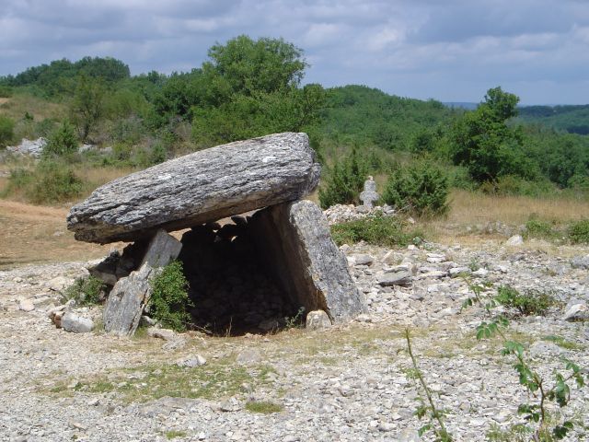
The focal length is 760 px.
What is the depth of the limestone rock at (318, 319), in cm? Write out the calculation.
Edge pixels: (305, 322), (331, 322)
Real size ≈ 30.2 cm
Size in the image = 331 - 305 = 26 px
Distance = focal length × real size / size in the image = 760 × 30.2 / 26 = 882.8 cm
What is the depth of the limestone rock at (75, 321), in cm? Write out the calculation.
Edge pixels: (60, 320), (94, 326)
Real size ≈ 40.4 cm
Size in the image = √((94 - 60)² + (326 - 320)²) = 35 px
Distance = focal length × real size / size in the image = 760 × 40.4 / 35 = 877.3 cm
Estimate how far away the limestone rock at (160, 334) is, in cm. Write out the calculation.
Edge pixels: (147, 331), (176, 336)
Real size ≈ 34.2 cm
Size in the image = √((176 - 147)² + (336 - 331)²) = 29 px
Distance = focal length × real size / size in the image = 760 × 34.2 / 29 = 896.3 cm
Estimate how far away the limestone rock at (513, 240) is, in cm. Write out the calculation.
Edge pixels: (505, 242), (523, 240)
Real size ≈ 30.4 cm
Size in the image = √((523 - 505)² + (242 - 240)²) = 18 px
Distance = focal length × real size / size in the image = 760 × 30.4 / 18 = 1283.6 cm
